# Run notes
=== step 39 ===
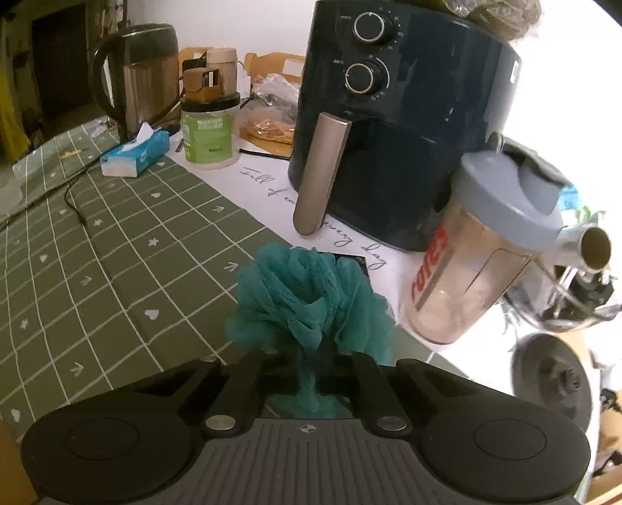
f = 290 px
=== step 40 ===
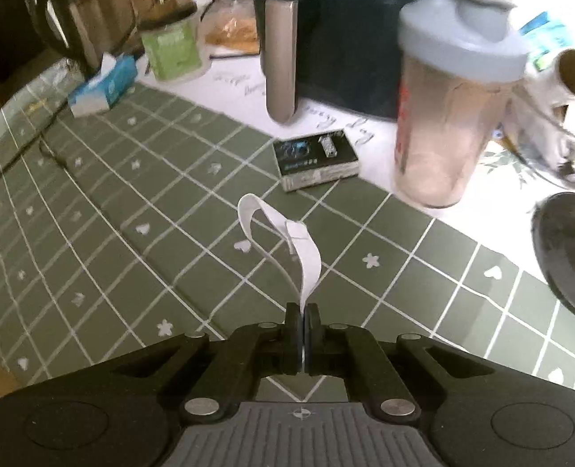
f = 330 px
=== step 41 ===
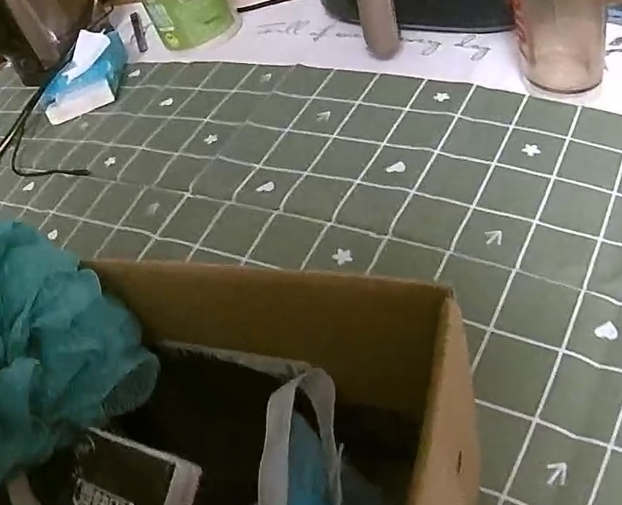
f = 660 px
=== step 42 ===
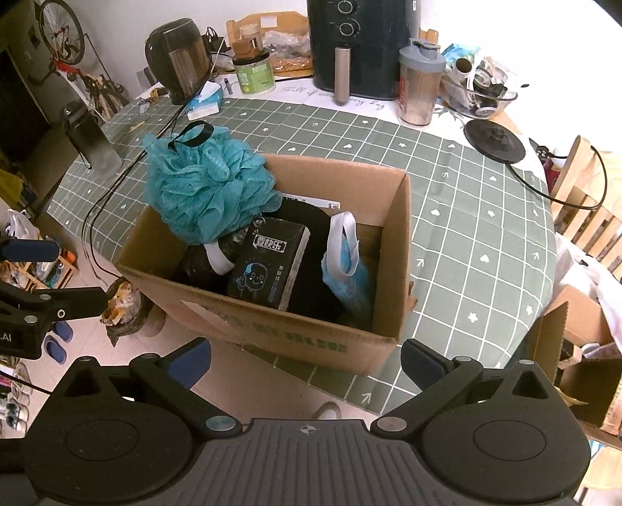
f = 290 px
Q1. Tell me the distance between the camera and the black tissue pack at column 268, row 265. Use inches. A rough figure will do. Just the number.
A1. 9

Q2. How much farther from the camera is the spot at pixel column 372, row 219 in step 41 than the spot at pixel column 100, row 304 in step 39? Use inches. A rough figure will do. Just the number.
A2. 9

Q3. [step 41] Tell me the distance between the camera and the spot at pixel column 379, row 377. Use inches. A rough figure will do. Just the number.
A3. 10

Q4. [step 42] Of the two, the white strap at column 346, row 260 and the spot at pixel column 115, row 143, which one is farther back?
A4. spot at pixel column 115, row 143

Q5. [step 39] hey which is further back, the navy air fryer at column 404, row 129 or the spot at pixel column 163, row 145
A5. spot at pixel column 163, row 145

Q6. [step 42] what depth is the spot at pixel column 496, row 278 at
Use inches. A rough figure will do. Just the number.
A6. 14

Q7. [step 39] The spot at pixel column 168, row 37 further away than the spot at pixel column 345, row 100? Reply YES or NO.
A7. YES.

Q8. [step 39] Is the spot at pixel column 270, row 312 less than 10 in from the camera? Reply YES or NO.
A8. YES.

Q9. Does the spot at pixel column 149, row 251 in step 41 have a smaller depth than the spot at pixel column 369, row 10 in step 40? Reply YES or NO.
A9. NO.

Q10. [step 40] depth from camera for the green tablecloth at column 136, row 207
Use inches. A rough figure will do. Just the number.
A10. 12

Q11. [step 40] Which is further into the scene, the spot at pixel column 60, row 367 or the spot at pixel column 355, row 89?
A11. spot at pixel column 355, row 89

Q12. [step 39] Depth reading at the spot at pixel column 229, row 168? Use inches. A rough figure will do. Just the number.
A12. 17

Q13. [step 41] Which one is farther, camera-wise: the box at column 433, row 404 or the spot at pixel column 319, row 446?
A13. spot at pixel column 319, row 446

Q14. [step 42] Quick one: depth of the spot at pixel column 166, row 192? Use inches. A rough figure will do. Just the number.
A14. 8

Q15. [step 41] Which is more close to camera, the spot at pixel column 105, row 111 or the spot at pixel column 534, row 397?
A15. spot at pixel column 534, row 397

